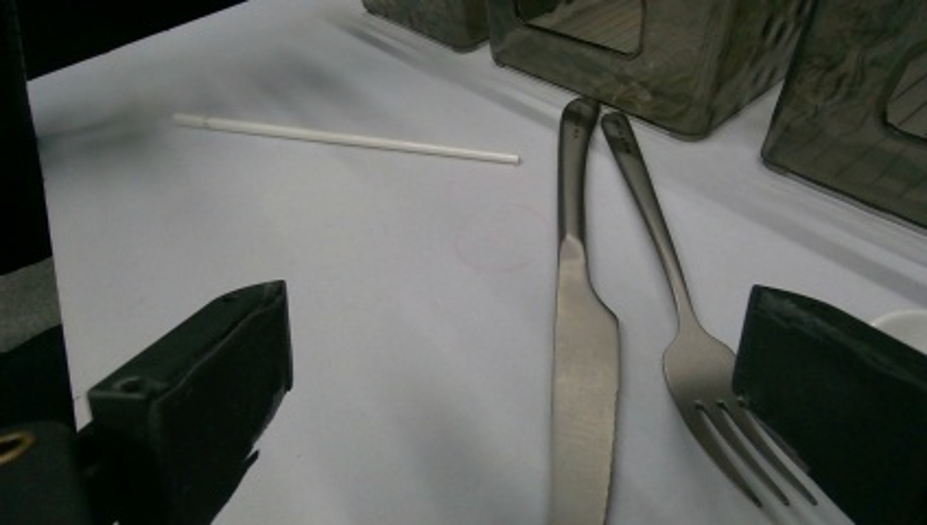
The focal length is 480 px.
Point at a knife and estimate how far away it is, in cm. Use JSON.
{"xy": [587, 322], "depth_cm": 16.1}
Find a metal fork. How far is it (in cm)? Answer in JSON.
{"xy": [696, 355], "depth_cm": 14.7}
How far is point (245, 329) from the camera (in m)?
0.074
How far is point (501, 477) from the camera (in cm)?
13.4
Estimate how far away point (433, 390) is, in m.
0.156
